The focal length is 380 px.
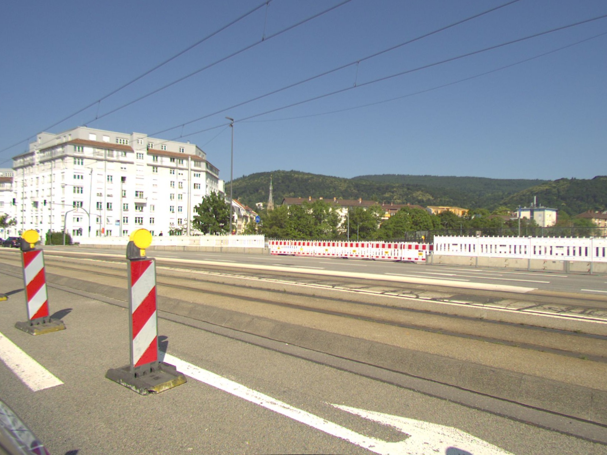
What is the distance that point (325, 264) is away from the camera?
1935cm

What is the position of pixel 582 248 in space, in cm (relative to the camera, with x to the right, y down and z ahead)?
(1129, 84, 1525)

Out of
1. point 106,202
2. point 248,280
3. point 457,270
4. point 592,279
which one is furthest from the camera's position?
point 106,202

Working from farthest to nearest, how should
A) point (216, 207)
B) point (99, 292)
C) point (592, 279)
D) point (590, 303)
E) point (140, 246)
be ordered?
point (216, 207)
point (140, 246)
point (592, 279)
point (99, 292)
point (590, 303)

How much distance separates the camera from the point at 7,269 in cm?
1431

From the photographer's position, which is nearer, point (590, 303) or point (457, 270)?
point (590, 303)

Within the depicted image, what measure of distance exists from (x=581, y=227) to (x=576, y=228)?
23 centimetres

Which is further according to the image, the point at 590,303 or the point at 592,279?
the point at 592,279

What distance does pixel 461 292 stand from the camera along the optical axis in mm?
7984

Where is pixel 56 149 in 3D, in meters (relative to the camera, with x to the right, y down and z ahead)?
(-51.10, -15.75, 78.39)

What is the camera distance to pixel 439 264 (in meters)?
19.1

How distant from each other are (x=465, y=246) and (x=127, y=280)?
15033mm

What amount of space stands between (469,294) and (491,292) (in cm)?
59

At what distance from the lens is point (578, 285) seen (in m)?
10.9

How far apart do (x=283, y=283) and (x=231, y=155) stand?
28673 mm

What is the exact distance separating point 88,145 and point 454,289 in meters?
86.8

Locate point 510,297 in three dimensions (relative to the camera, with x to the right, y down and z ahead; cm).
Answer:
(408, 134, 747)

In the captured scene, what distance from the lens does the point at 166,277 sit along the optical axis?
36.2 feet

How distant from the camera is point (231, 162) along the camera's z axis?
119 ft

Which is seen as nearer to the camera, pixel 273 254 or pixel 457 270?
pixel 457 270

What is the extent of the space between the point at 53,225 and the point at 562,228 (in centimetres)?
8762

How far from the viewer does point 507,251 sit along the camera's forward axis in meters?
17.1

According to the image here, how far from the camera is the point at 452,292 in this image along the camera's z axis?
783cm
